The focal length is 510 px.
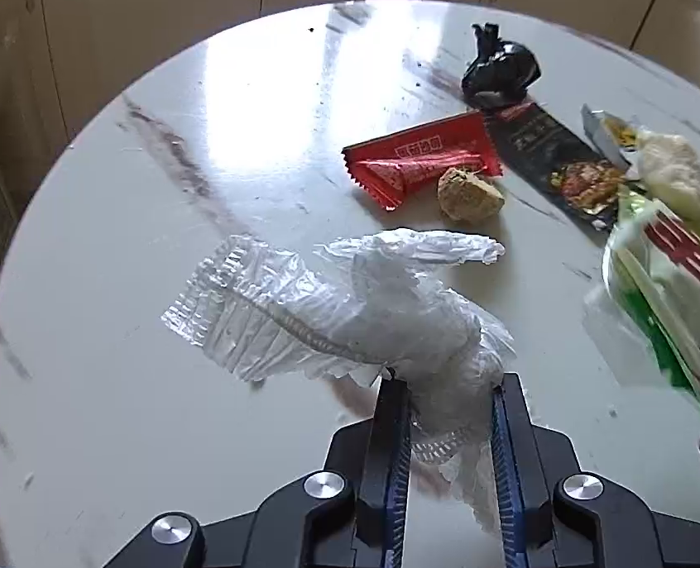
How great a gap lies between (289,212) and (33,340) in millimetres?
128

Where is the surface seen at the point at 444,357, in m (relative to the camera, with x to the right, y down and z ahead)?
(0.020, 0.016, 0.113)

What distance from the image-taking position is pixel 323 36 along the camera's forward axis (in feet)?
1.18

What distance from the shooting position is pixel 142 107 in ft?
0.93

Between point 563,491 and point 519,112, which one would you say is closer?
point 563,491

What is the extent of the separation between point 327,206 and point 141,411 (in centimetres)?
12.6

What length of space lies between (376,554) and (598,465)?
0.448 ft

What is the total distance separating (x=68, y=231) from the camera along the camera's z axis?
0.719 ft

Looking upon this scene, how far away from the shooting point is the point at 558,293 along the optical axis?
228 mm

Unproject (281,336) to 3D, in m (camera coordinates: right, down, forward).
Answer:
(-0.015, 0.011, 0.115)

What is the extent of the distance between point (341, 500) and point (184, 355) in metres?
0.12

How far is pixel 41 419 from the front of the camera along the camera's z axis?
16.4cm

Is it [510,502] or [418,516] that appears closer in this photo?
[510,502]

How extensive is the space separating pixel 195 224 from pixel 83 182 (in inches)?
2.78

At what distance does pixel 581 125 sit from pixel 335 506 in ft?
1.07

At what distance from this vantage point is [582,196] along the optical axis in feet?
0.87

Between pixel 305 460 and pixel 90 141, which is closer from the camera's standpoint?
pixel 305 460

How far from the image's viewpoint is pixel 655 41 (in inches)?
38.66

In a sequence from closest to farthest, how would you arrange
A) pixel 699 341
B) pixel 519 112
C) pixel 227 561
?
pixel 227 561, pixel 699 341, pixel 519 112

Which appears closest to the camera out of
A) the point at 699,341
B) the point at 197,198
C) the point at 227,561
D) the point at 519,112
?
the point at 227,561

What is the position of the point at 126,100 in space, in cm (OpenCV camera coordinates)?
(-13.9, -10.6, 28.6)

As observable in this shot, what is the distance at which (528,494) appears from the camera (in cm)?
7.8

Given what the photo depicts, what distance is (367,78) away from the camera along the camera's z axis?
1.072ft
